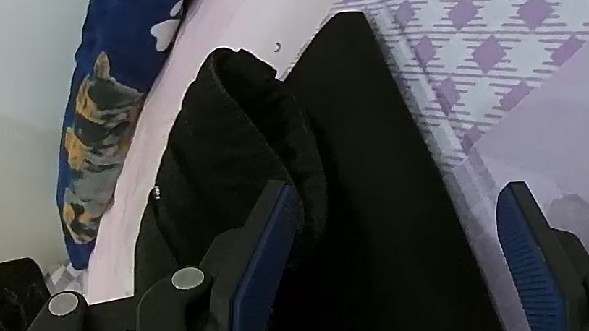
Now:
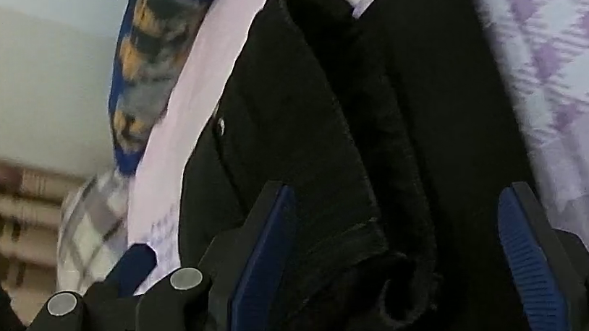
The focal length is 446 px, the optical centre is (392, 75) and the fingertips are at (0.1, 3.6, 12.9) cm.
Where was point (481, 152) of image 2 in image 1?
[401, 182]
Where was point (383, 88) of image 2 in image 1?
[305, 138]
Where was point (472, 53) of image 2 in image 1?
[385, 99]
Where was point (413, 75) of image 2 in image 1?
[334, 126]
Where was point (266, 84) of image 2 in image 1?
[202, 153]
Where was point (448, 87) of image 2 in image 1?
[365, 131]
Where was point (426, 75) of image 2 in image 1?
[345, 124]
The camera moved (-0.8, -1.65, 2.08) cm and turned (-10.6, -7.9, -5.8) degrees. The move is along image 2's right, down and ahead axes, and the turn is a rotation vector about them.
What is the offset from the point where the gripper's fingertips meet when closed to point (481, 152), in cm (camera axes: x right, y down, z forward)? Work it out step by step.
Match in image 1: (401, 182)
Lens distortion: small
Corrected for the turn = (401, 182) rotated by (10.6, 7.9, 5.8) degrees = (455, 102)
Shift in y = 102 - 152 = -50 px
Pixels from centre = 102 - 75 = 27 px
Depth = (focal length * move down - pixels from centre * move ahead) / shift = (446 * (-1.65) - 27 * 2.08) / (-50) = (-735.9 - 56.16) / (-50) = -792.06 / (-50) = 15.8 cm
Right of the camera = (x - centre x) * depth / focal length = (481 - 392) * 15.8 / 446 = 3.2 cm
Down from the camera = (y - centre y) * depth / focal length = (152 - 75) * 15.8 / 446 = 2.7 cm
From the fingertips = (right, down, depth) - fingertips = (3.2, 2.7, 15.8) - (0.1, 3.6, 12.9) = (3.1, -0.9, 2.9) cm
Between the fingers? no
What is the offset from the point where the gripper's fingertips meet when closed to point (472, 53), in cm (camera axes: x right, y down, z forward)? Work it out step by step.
Match in image 1: (385, 99)
Lens distortion: small
Corrected for the turn = (385, 99) rotated by (10.6, 7.9, 5.8) degrees = (449, 18)
Shift in y = 18 - 53 = -35 px
Pixels from centre = 18 - 75 = -57 px
Depth = (focal length * move down - pixels from centre * move ahead) / shift = (446 * (-1.65) - (-57) * 2.08) / (-35) = (-735.9 - (-118.56)) / (-35) = -617.34 / (-35) = 17.6 cm
Right of the camera = (x - centre x) * depth / focal length = (472 - 392) * 17.6 / 446 = 3.2 cm
Down from the camera = (y - centre y) * depth / focal length = (53 - 75) * 17.6 / 446 = -0.9 cm
From the fingertips = (right, down, depth) - fingertips = (3.2, -0.9, 17.6) - (0.1, 3.6, 12.9) = (3.1, -4.5, 4.7) cm
Between the fingers? no
